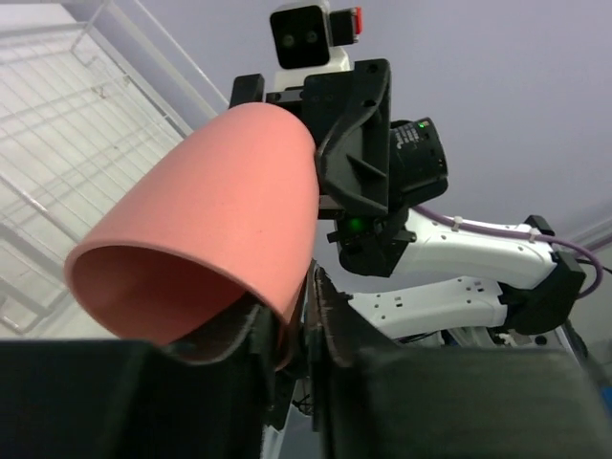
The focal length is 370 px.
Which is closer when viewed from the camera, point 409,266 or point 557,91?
point 409,266

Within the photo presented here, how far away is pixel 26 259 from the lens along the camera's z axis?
0.371m

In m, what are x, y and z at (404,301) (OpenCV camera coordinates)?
(0.123, 0.091, 0.492)

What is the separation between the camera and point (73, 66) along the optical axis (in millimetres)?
570

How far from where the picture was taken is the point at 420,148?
0.305m

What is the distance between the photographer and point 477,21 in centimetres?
58.5

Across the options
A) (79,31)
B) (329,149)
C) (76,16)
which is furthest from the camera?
(76,16)

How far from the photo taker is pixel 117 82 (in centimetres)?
63.4

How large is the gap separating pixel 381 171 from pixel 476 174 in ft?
1.766

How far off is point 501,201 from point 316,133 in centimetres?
58.0

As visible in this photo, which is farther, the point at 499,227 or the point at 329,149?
the point at 499,227

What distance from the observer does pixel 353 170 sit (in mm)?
207

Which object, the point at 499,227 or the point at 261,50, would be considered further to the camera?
the point at 261,50

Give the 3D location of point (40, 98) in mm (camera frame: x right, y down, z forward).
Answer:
(-361, -179, 491)

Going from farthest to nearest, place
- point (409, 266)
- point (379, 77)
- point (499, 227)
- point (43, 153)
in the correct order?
point (43, 153), point (499, 227), point (409, 266), point (379, 77)

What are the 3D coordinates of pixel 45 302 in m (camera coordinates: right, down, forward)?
(-0.264, 0.069, 0.365)

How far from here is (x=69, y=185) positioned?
455 millimetres

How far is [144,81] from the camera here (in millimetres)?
693

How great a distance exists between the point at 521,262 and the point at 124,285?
1.301 feet

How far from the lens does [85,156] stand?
499 millimetres

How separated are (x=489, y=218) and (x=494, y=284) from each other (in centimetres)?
29.6

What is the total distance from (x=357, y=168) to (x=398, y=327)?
1.058 feet

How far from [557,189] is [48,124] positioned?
82.1 cm
